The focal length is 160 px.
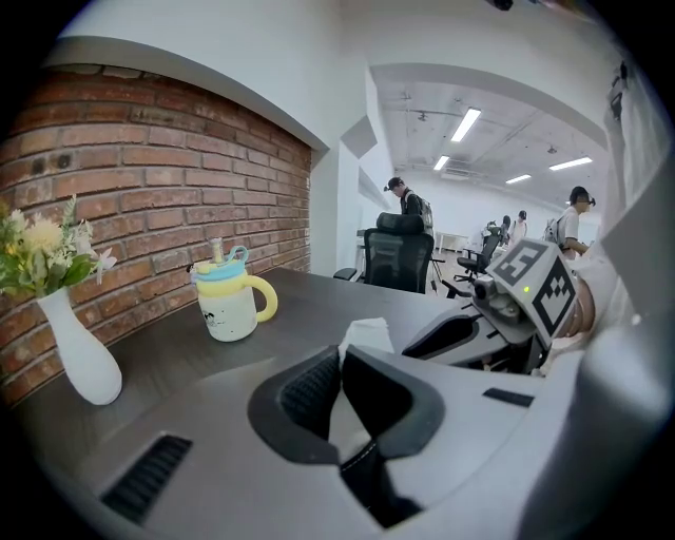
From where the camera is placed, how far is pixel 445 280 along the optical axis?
78.4cm

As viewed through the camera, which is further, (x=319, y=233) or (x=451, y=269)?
(x=451, y=269)

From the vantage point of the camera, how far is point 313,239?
1.05 metres

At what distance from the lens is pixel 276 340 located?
321 mm

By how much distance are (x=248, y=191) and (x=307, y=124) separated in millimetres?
427

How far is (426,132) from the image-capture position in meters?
2.65

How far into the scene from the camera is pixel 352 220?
48.80 inches

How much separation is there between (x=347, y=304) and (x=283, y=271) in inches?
15.43

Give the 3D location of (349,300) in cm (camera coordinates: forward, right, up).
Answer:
(50.8, 3.7, -9.4)

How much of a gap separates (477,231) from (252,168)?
6.25m

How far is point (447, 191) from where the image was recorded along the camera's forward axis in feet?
14.23

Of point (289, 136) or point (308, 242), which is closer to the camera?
point (289, 136)

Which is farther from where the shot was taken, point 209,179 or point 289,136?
point 289,136

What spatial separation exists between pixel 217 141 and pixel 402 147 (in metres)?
4.88

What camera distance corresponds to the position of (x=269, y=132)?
54.8cm

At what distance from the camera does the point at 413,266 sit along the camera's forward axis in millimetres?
1112

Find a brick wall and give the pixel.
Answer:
(158, 178)

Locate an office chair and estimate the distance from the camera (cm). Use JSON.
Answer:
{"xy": [401, 259], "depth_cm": 114.6}

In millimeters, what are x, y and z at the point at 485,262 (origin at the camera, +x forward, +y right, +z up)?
(2148, 2518, 156)
